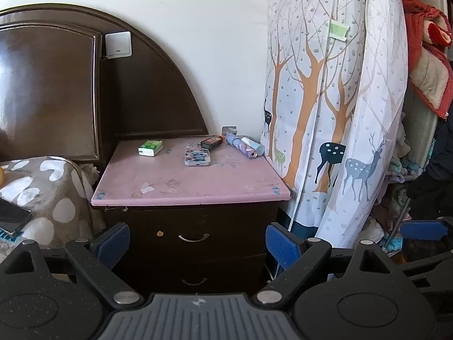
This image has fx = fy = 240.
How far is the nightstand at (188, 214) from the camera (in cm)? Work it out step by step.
True size ≈ 43.4 cm
Endpoints: (104, 216), (276, 213)
Size in pixels = sqrt((276 - 104)^2 + (216 - 213)^2) = 172 px
Depth = focal length * true size / size in pixels = 240 * 43.4 / 172 = 60.6 cm
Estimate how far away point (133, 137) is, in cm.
85.2
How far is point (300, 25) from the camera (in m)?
0.45
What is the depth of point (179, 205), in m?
0.55
